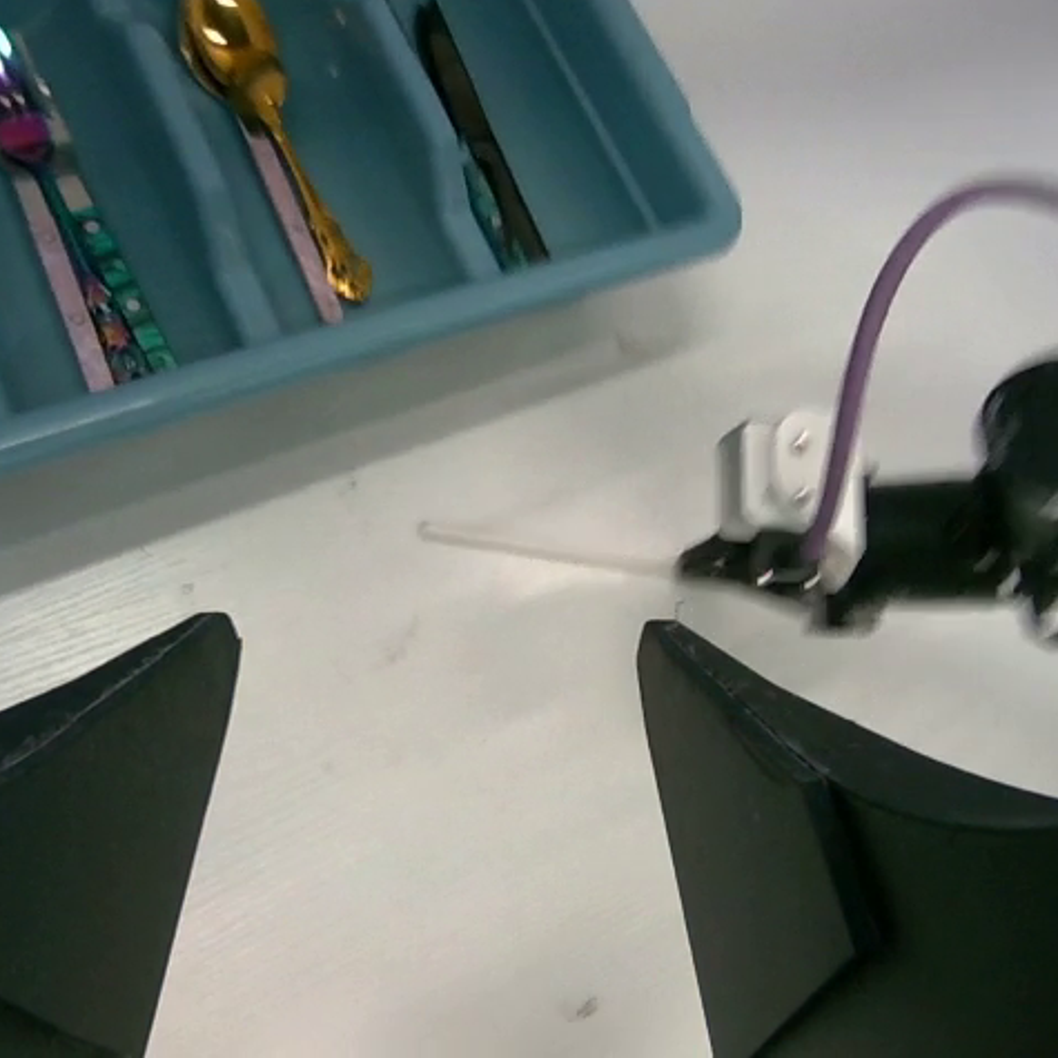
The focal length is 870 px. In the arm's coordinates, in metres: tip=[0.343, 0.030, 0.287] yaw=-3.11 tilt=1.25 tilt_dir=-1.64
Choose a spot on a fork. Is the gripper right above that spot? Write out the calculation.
Fork: at (5, 99)
Going straight down, the gripper lands at: (289, 775)
Error right in the image ≈ -0.168 m
Error up in the image ≈ 0.319 m
Image right, in the arm's axes = (cos(yaw), sin(yaw)) = (cos(-3.11), sin(-3.11)) = (-1.000, -0.032)
Image up, in the arm's axes = (-sin(yaw), cos(yaw)) = (0.032, -1.000)
Move = error right · image right + error up · image up = -0.168 · (-1.000, -0.032) + 0.319 · (0.032, -1.000) = (0.178, -0.314) m
Goal = tip + move = (0.343, 0.030) + (0.178, -0.314) = (0.521, -0.284) m
Distance to move = √(0.178² + (-0.314)²) = 0.361 m
Lined up (within 0.02 m)? 0.361 ≥ 0.02, so no
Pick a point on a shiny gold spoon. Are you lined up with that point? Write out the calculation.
Shiny gold spoon: at (228, 45)
Going straight down, the gripper lands at: (289, 775)
Error right in the image ≈ -0.065 m
Error up in the image ≈ 0.376 m
Image right, in the arm's axes = (cos(yaw), sin(yaw)) = (cos(-3.11), sin(-3.11)) = (-1.000, -0.032)
Image up, in the arm's axes = (-sin(yaw), cos(yaw)) = (0.032, -1.000)
Move = error right · image right + error up · image up = -0.065 · (-1.000, -0.032) + 0.376 · (0.032, -1.000) = (0.077, -0.374) m
Goal = tip + move = (0.343, 0.030) + (0.077, -0.374) = (0.420, -0.344) m
Distance to move = √(0.077² + (-0.374)²) = 0.382 m
Lined up (within 0.02 m)? 0.382 ≥ 0.02, so no
